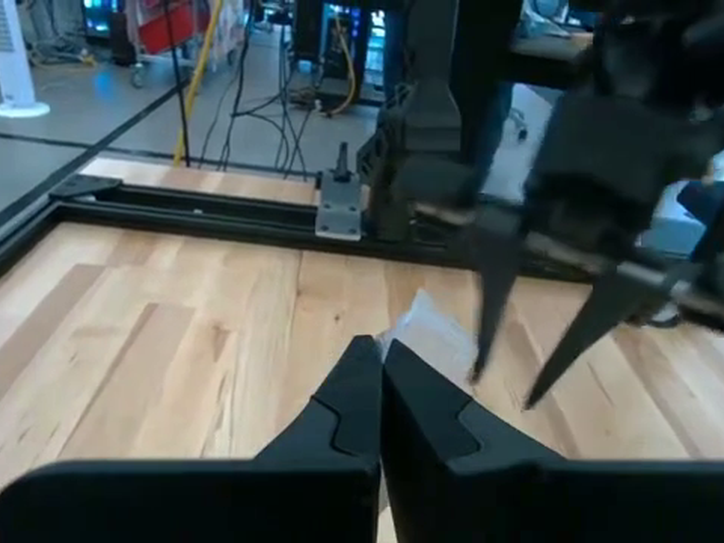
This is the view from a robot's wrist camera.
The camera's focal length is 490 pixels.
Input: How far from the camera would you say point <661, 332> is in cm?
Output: approx. 51.0 cm
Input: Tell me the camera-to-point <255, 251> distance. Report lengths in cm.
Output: approx. 52.6 cm
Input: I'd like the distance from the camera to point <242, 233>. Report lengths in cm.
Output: approx. 53.6 cm
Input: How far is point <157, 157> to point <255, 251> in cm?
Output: approx. 234.9 cm
